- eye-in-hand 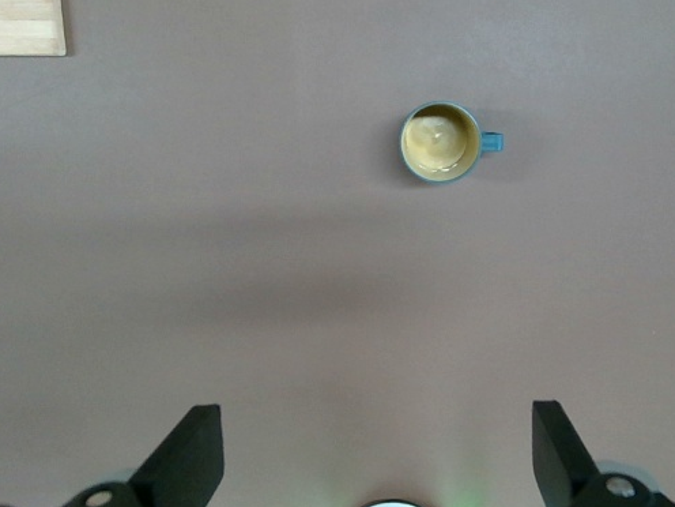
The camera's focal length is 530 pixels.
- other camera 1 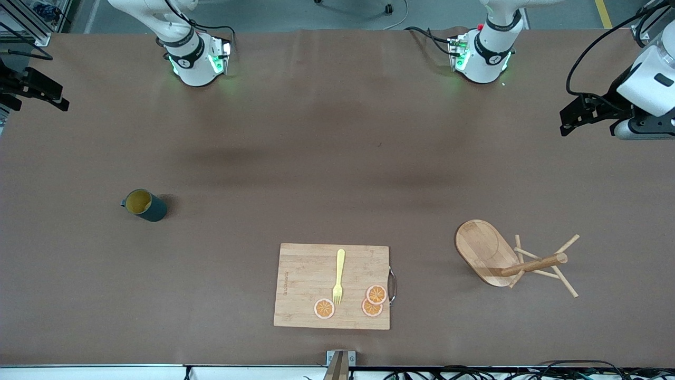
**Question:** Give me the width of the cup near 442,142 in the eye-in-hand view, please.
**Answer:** 0.094 m or so.

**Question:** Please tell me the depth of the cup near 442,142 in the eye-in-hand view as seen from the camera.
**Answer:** The cup near 442,142 in the eye-in-hand view sits about 0.614 m away.

